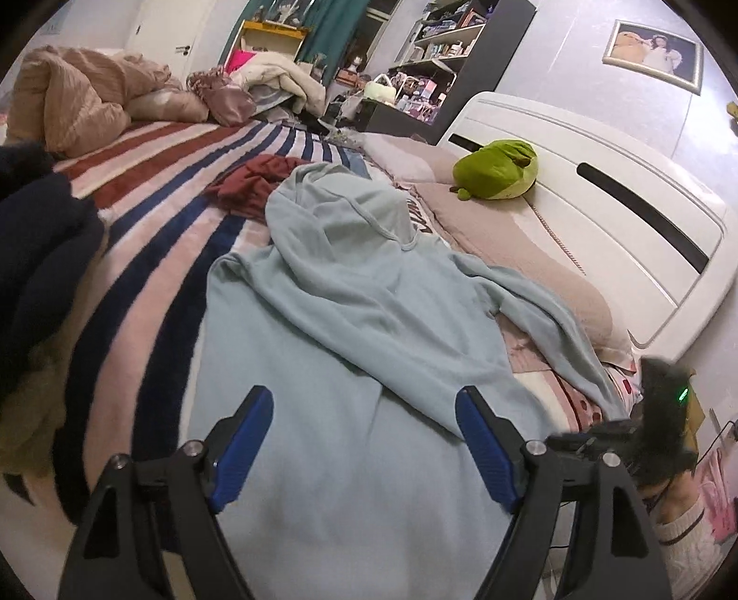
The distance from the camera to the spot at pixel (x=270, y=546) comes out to 110 mm.
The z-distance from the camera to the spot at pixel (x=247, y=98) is 801 mm.
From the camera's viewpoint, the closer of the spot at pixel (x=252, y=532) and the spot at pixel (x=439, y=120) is the spot at pixel (x=252, y=532).
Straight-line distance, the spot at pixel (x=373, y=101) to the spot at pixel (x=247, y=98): 788 mm.
